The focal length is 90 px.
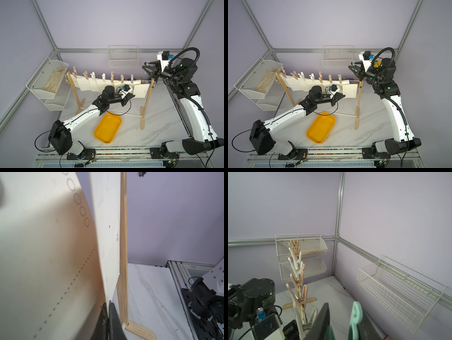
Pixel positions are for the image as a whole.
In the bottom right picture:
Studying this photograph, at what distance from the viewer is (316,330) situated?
64mm

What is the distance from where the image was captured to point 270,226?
0.612 metres

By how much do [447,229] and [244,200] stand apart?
3.029 feet

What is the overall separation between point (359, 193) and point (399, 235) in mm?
370

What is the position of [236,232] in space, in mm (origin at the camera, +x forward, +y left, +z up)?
(542, 593, 123)

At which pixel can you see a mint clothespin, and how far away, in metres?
(356, 313), 0.083 metres

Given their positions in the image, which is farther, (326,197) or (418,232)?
(326,197)

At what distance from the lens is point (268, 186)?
0.535 meters

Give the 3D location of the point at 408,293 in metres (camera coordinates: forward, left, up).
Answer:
(0.438, -0.318, -0.161)

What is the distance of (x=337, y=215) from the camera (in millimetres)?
821

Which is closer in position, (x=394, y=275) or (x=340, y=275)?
(x=394, y=275)

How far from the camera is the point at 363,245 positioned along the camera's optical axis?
2.116 feet

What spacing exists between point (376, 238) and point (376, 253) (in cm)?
8.4

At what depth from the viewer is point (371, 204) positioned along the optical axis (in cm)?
54.9

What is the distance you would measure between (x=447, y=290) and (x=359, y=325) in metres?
0.459

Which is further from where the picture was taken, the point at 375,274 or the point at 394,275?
the point at 375,274

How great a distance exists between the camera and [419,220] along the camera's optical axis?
0.370 metres

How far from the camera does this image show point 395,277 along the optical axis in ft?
1.567
